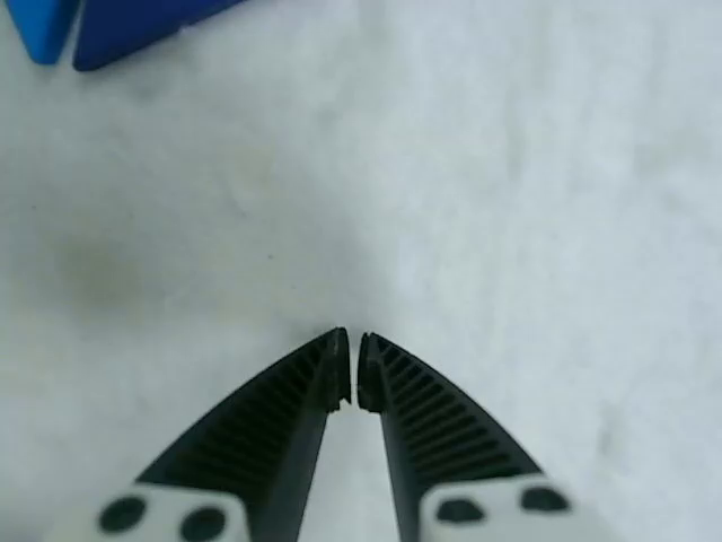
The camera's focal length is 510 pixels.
Of pixel (x=44, y=506) and pixel (x=519, y=79), which lies nearer to the camera?
=> pixel (x=519, y=79)
distance camera pixel (x=20, y=497)
=> approximately 14.8 centimeters
Where along the depth axis is pixel (x=463, y=90), counting from the camera?
=> approximately 10.6 centimeters
Could you tell me how far apart pixel (x=698, y=86) and pixel (x=710, y=148) really are?
=> approximately 1.4 centimeters
Checking: how far is pixel (x=575, y=268) from my camera right now?
=> approximately 12.0 centimeters
Please tell me the depth of pixel (x=698, y=86) as seen from the camera.
=> approximately 10.5 centimeters
Tell me the distance from the viewpoint to pixel (x=710, y=148).
=> approximately 11.0 centimeters
